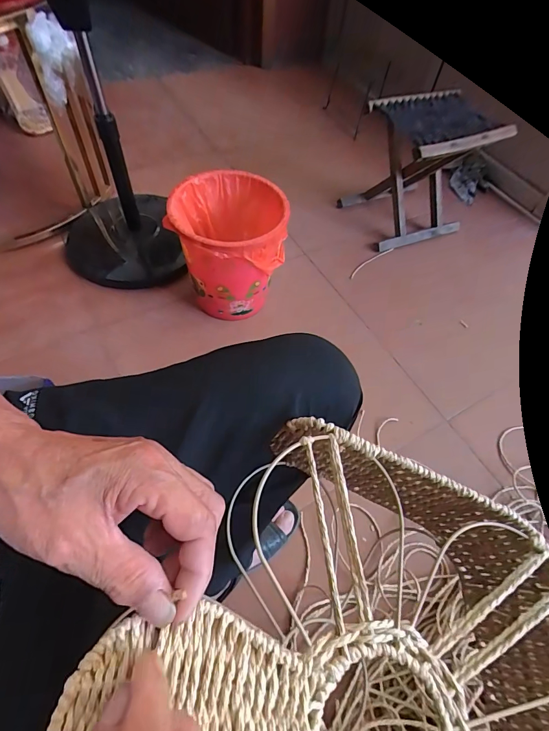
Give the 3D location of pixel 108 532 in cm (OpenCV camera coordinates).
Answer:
(-8.9, 9.0, 19.6)

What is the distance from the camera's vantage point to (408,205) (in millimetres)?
1231

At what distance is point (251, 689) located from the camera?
0.681 feet

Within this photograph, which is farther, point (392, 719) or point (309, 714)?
point (392, 719)

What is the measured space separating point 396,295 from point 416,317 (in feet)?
0.297

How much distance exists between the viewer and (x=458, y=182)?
1.369m

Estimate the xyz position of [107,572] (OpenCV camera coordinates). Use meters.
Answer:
(-0.086, 0.107, 0.189)

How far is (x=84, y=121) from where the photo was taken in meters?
0.896

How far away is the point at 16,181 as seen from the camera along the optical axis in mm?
1191

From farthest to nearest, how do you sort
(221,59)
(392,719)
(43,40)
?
(221,59)
(43,40)
(392,719)

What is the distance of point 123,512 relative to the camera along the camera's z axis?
20.3 centimetres

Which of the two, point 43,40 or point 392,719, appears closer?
point 392,719

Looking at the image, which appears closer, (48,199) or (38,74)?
(38,74)

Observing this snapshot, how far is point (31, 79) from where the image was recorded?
78.9 centimetres

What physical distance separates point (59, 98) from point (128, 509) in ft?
3.220

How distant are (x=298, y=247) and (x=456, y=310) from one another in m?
0.471

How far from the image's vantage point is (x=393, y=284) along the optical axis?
104.0 cm

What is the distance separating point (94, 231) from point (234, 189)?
47.3cm

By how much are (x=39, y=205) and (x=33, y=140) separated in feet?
0.651

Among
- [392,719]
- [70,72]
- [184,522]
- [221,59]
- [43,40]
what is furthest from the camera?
[221,59]

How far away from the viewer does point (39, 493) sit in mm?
189

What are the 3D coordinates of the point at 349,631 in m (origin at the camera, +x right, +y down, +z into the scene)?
(0.049, 0.171, 0.236)

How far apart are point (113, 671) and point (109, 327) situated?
0.792 m
